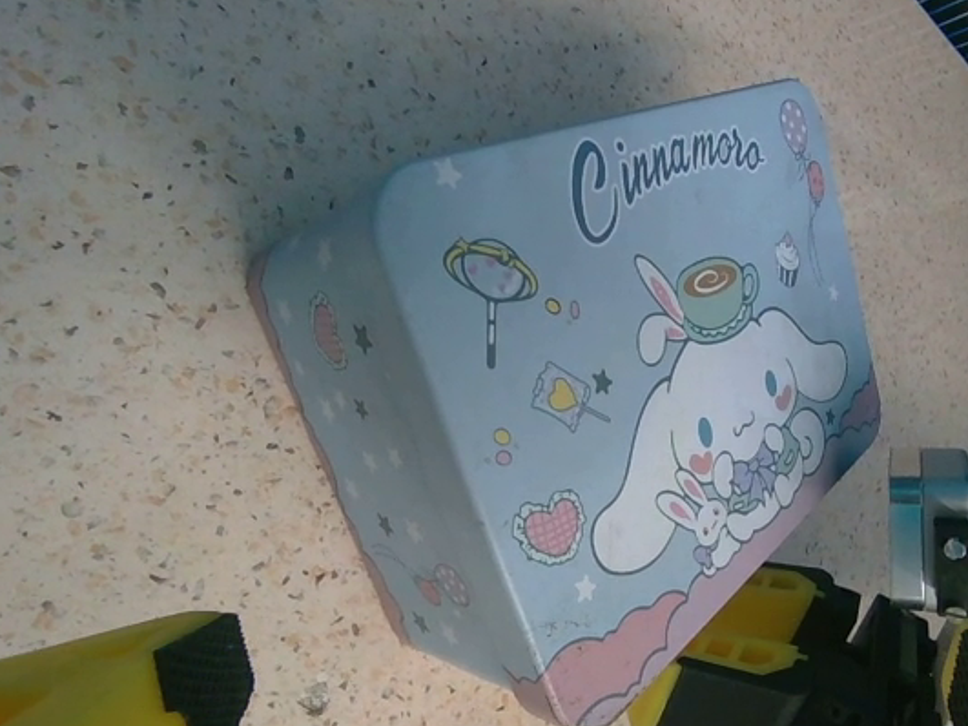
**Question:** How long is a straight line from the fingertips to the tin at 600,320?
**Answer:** It's 9 centimetres.

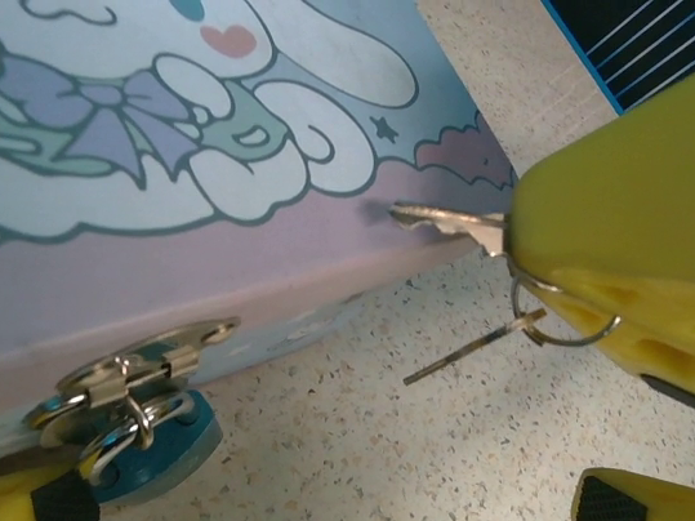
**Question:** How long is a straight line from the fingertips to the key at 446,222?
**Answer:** It's 5 centimetres.

